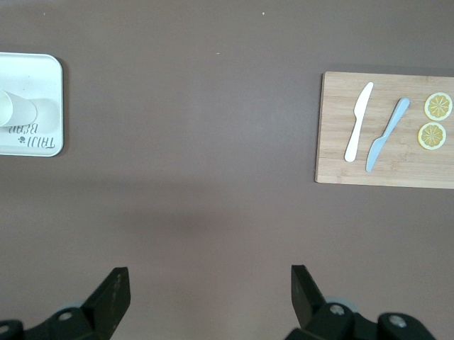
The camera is 61.0 centimeters above the table.
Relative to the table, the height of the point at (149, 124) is 0.0 centimeters.
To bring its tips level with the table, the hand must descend 45.2 centimeters.
